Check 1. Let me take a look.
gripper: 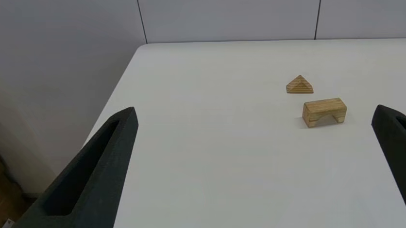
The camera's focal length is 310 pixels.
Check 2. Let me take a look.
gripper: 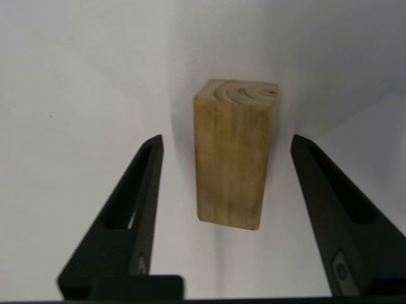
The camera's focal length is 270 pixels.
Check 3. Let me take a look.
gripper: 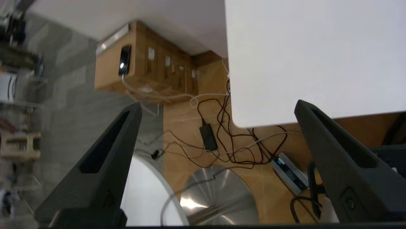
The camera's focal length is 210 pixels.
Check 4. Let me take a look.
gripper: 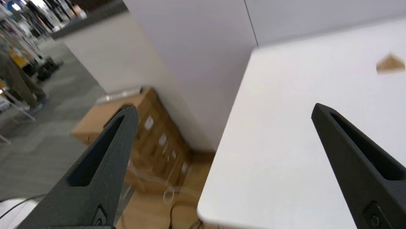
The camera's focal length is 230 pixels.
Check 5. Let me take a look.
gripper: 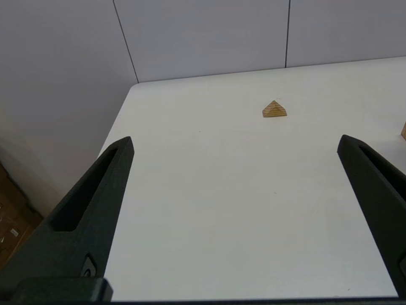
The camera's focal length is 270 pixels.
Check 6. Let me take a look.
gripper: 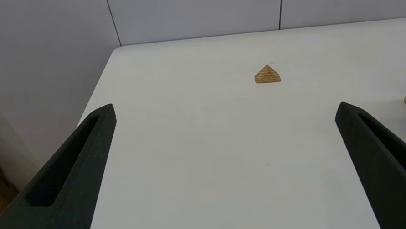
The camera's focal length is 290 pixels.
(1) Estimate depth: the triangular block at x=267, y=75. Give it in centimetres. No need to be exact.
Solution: 55 centimetres, roughly.
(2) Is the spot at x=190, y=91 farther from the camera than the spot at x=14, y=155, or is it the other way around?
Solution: The spot at x=14, y=155 is the more distant one.
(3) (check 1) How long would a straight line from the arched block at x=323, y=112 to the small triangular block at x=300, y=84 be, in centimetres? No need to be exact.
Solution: That's roughly 10 centimetres.
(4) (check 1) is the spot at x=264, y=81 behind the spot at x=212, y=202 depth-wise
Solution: yes
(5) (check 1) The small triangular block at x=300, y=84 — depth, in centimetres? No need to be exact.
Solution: Close to 55 centimetres.
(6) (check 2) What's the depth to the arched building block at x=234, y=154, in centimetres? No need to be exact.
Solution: Looks like 11 centimetres.
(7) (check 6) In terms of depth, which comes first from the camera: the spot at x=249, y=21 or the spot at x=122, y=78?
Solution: Should be the spot at x=122, y=78.
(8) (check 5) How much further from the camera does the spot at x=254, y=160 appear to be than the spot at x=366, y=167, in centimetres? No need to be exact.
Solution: 36 centimetres, approximately.
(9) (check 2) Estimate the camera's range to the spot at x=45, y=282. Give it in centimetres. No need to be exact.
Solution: It's about 26 centimetres away.
